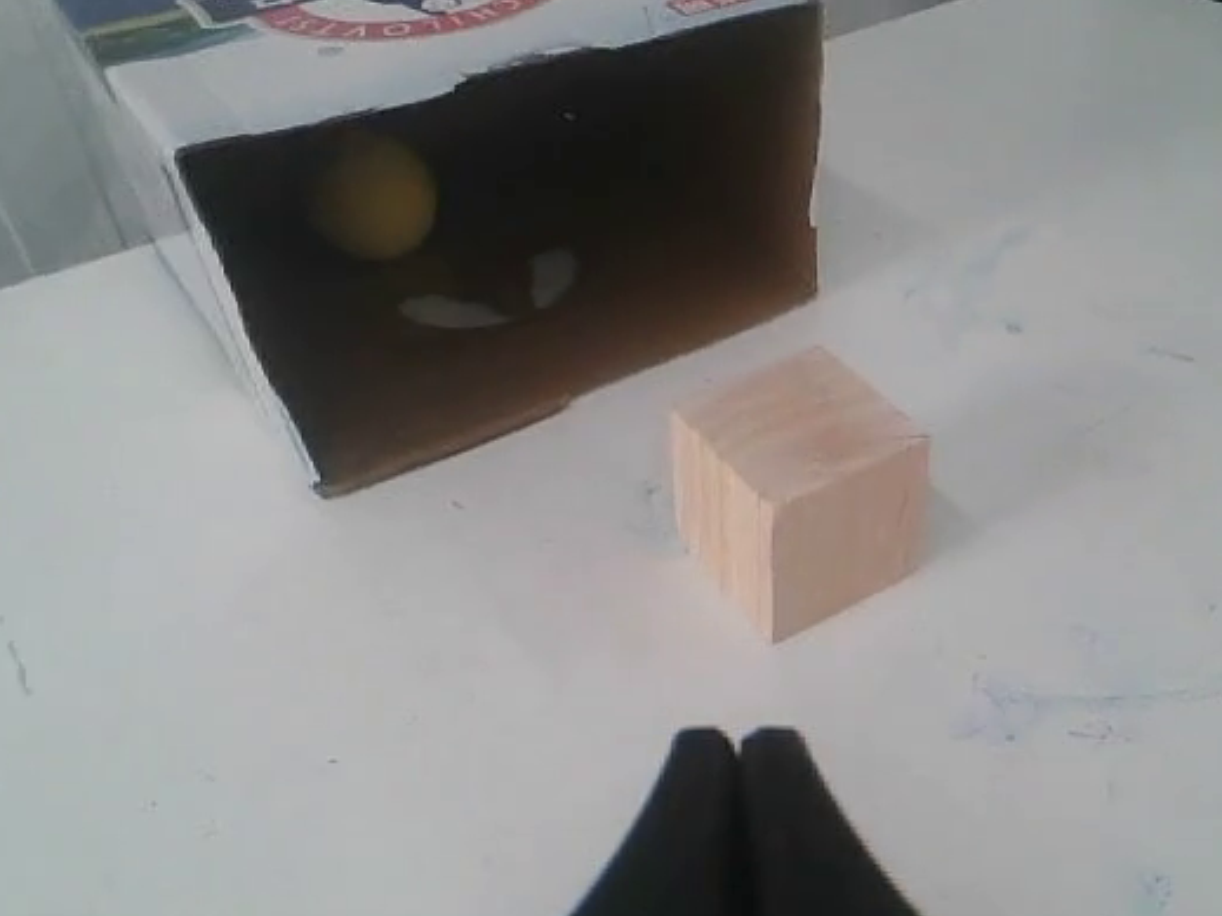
(1) Which side edge of the image does the ball manage to be nearer to than the cube at (804,474), left or right?
Solution: Left
(2) Suppose the cube at (804,474) and the ball swapped positions. From the camera's view, which side of the cube at (804,474) would the ball sit on, right or left?
Solution: Right
(3) If a level laser beam moves downward across the image from its top, which of the ball or the cube at (804,474) does it cross first?
Solution: The ball
(4) If the robot must push one through a tight opening, which is the riskier choice, the ball or the cube at (804,474)?
Solution: The cube
